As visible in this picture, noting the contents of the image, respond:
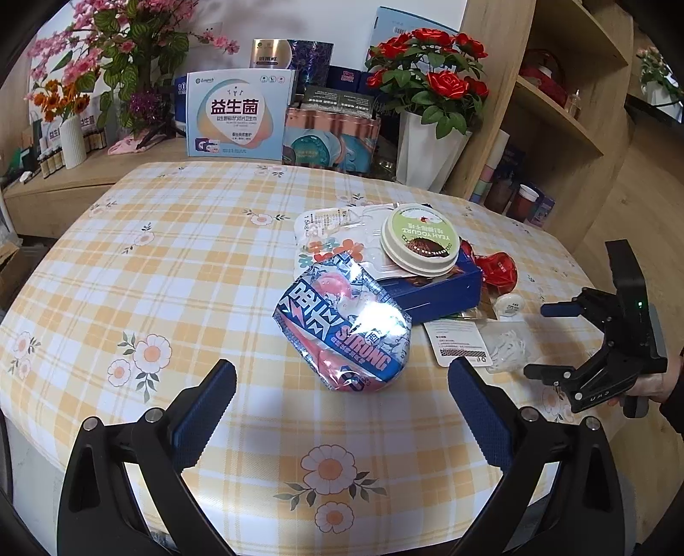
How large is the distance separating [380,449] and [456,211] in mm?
487

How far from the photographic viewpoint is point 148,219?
11.89 inches

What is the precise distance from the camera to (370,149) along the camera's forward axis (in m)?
0.50

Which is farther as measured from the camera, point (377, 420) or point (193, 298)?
point (193, 298)

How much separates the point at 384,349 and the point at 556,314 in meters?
0.23

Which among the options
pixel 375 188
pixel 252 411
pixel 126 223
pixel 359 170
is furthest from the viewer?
pixel 359 170

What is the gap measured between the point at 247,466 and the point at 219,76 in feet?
2.29

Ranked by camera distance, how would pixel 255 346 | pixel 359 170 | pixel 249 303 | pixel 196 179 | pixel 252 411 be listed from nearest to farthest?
pixel 252 411 → pixel 255 346 → pixel 249 303 → pixel 196 179 → pixel 359 170

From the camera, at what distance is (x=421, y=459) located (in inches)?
6.53

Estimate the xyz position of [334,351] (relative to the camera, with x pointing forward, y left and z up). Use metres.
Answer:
(0.199, 0.005, -0.052)

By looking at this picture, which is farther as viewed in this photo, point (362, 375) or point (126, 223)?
point (126, 223)

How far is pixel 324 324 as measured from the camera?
21.3 centimetres

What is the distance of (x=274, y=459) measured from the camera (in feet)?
0.49

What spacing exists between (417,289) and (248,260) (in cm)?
18.4

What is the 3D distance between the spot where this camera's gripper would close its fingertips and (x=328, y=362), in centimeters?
6.9

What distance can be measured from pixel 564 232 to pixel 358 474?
902 mm

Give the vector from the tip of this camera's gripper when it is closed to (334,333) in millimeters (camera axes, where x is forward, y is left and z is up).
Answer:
(78, 5, -5)

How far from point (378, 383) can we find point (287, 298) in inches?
4.11

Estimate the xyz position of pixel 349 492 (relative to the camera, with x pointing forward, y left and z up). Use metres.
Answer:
(0.142, -0.007, -0.146)

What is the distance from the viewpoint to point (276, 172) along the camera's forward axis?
465 mm

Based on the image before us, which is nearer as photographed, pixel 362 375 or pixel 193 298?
pixel 362 375

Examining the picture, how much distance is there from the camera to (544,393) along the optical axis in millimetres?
222

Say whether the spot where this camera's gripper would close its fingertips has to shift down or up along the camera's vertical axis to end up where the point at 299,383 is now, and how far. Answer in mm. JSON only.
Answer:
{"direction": "down", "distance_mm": 44}

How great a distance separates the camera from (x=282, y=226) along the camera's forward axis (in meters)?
0.34

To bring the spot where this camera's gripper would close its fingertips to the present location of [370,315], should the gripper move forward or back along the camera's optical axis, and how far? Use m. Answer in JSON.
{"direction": "forward", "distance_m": 0.081}

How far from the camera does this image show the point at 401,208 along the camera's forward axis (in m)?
0.27

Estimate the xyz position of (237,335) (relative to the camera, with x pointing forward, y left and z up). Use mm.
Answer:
(215, 90, -45)
